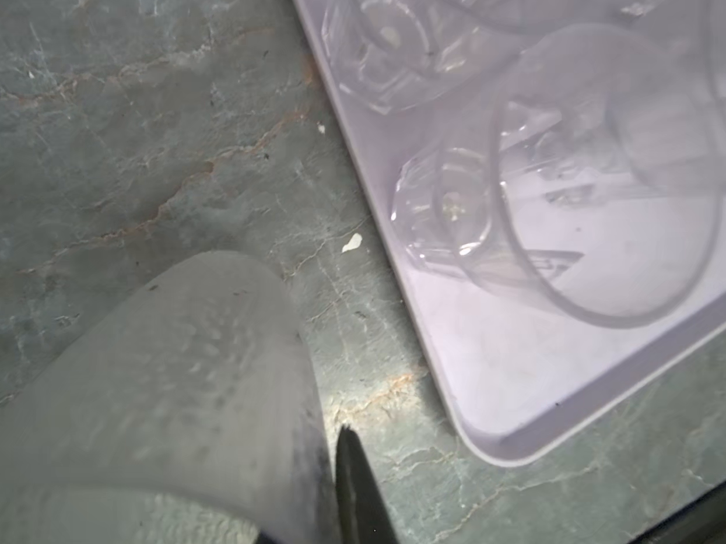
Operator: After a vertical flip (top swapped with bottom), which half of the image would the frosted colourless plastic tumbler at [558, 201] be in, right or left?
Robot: right
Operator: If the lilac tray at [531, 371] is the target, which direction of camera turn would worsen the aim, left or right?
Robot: left
